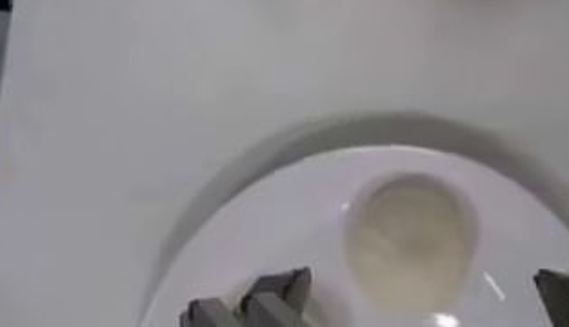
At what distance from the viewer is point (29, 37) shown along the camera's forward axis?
430mm

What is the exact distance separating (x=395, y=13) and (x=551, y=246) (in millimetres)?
192

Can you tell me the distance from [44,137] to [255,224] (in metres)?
0.153

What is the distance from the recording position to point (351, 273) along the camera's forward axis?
397 mm

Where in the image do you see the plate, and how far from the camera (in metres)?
(229, 258), 0.393 metres

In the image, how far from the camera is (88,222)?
421 mm

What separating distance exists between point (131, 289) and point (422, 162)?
20.7cm

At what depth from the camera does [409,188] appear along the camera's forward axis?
383 mm

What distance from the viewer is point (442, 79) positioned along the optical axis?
1.325 ft

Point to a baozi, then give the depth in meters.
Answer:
(409, 242), 0.391 meters

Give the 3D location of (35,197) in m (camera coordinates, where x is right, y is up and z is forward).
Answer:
(-0.158, -0.021, 0.425)

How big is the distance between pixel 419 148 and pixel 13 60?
274mm

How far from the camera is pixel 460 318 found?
0.392 meters

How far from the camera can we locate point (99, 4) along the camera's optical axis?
0.427 metres

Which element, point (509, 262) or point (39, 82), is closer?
point (509, 262)

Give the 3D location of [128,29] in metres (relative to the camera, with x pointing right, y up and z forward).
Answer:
(-0.102, 0.090, 0.424)

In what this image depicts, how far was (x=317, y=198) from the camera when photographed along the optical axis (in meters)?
0.390
